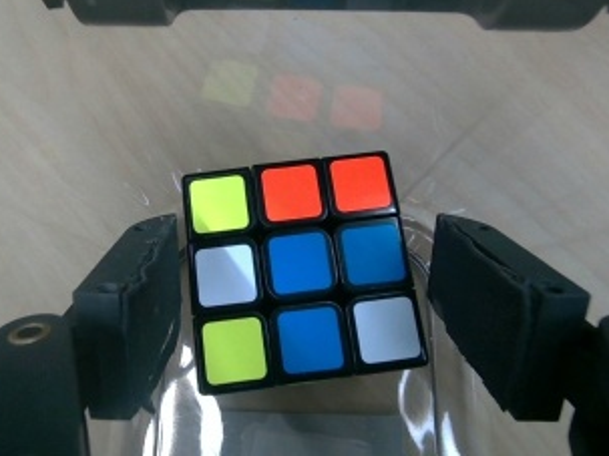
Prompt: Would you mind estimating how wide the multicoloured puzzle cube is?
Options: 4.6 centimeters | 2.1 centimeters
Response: 4.6 centimeters

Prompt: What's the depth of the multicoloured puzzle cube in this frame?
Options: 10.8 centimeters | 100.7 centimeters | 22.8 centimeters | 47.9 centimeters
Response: 10.8 centimeters

